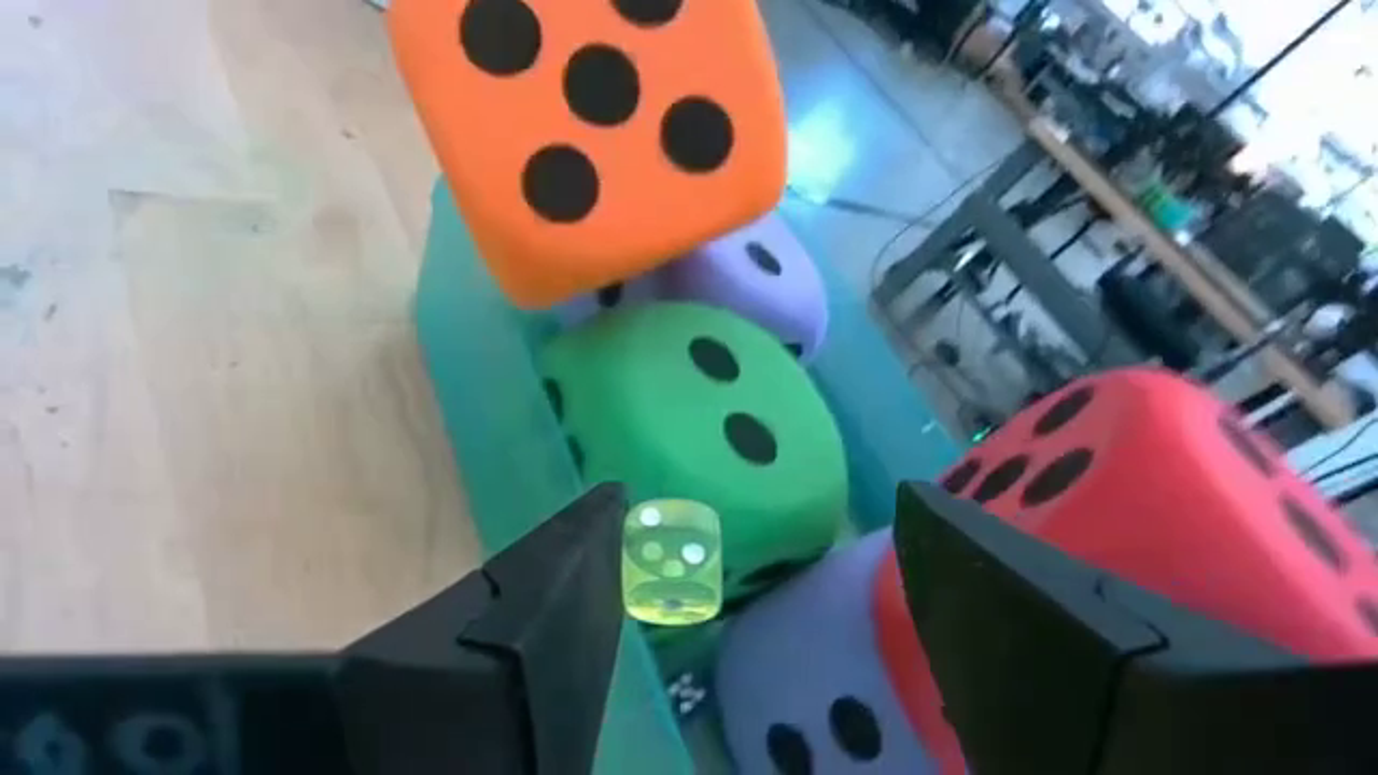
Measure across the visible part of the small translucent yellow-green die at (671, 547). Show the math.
Actual span ≈ 1.9 cm
Edge pixels: (671, 498), (671, 625)
Apparent span = 625 − 498 = 127 px
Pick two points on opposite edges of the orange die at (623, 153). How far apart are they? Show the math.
Actual span ≈ 7.6 cm
Edge pixels: (438, 153), (784, 153)
Apparent span = 784 − 438 = 346 px
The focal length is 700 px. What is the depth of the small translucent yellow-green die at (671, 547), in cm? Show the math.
Depth = focal length × actual span ÷ apparent span = 700 × 1.9 ÷ 127 = 10.5 cm
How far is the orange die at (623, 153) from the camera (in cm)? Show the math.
Depth = focal length × actual span ÷ apparent span = 700 × 7.6 ÷ 346 = 15.4 cm
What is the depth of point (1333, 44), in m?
2.707
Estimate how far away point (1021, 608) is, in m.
0.071
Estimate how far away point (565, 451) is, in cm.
17.7
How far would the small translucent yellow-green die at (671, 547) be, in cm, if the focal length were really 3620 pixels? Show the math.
Depth = focal length × actual span ÷ apparent span = 3620 × 1.9 ÷ 127 = 54.2 cm
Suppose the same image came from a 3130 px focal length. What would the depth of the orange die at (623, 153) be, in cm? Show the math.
Depth = focal length × actual span ÷ apparent span = 3130 × 7.6 ÷ 346 = 68.8 cm
